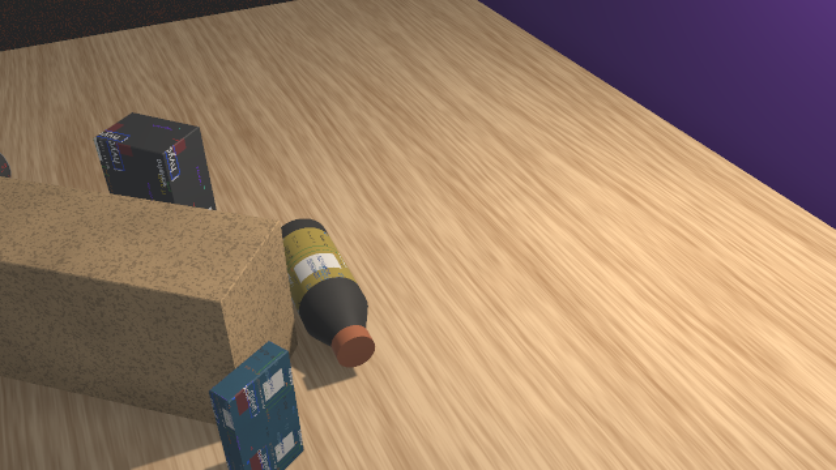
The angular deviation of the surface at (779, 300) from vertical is 90°.
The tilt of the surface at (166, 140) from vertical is 89°.
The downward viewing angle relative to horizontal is 37°.
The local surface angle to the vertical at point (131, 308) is 0°.
